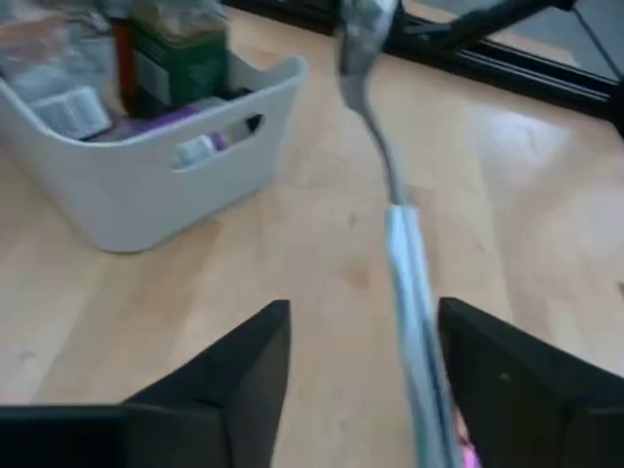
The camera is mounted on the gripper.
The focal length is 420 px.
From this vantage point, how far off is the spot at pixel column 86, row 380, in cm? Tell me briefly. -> About 18.3 centimetres from the camera.
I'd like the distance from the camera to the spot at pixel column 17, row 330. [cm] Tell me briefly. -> Close to 18.9 centimetres.
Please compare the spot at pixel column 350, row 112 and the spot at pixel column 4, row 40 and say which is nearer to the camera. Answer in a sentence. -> The spot at pixel column 4, row 40 is closer to the camera.
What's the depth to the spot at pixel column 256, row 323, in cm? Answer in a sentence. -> It's about 9.0 centimetres away.
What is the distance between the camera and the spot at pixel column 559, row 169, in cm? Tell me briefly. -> Close to 37.7 centimetres.
